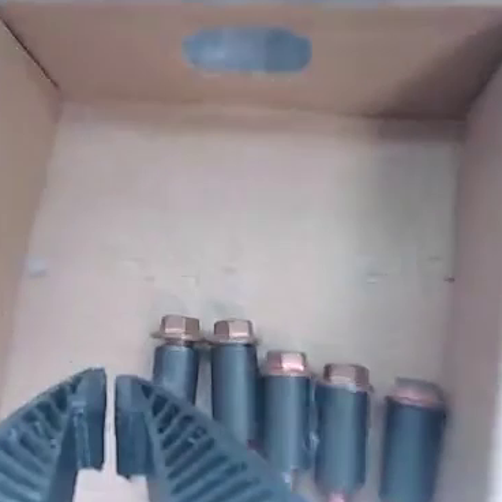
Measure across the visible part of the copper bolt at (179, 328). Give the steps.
Physical size ≈ 1.7 cm
Edge pixels: (158, 328), (199, 328)
Apparent size = 199 - 158 = 41 px
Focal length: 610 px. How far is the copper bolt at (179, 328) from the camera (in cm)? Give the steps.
Distance = focal length × physical size / apparent size = 610 × 1.7 / 41 = 25.3 cm
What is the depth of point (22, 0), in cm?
22.9
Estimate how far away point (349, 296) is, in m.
0.248
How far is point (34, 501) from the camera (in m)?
0.091
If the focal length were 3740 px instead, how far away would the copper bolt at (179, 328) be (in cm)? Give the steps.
Distance = focal length × physical size / apparent size = 3740 × 1.7 / 41 = 155.1 cm
